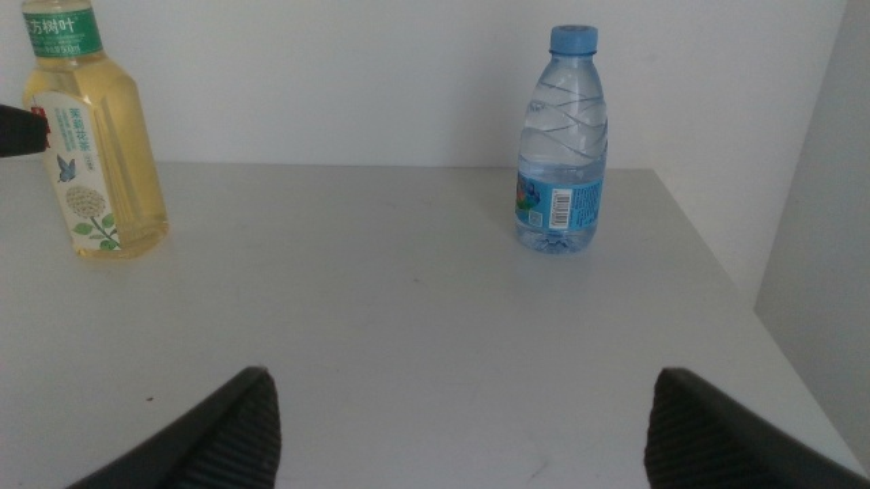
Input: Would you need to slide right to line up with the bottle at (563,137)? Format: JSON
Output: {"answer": true}
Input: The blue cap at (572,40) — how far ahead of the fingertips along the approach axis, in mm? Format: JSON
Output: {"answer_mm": 337}
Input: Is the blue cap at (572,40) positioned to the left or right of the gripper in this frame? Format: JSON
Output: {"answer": "right"}
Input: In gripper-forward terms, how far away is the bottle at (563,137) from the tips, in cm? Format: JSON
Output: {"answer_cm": 33.9}
